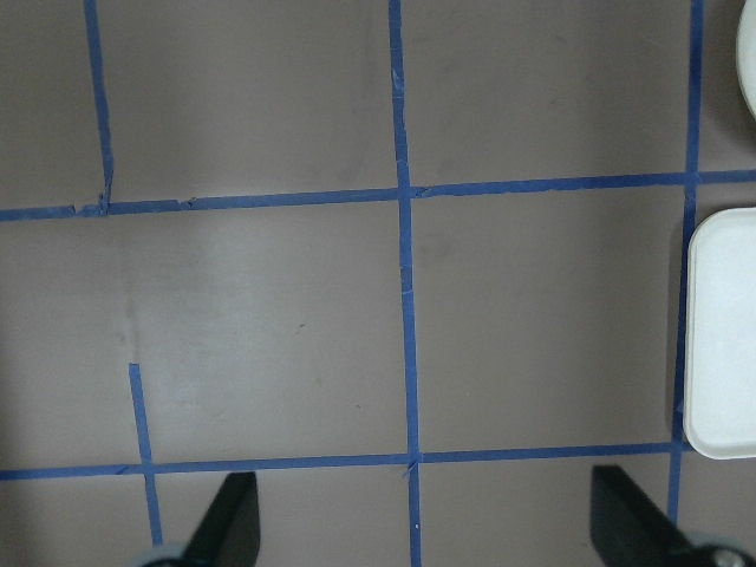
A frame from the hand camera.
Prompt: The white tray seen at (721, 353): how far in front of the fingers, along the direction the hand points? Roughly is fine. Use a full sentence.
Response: Depth-wise, along the approach, the white tray seen at (721, 353) lies in front of the fingers by 32 cm.

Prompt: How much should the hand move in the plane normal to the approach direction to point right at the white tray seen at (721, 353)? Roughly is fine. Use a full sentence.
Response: The sideways and vertical offset from the gripper's axis to the white tray seen at (721, 353) is 29 cm to the right and 4 cm down.

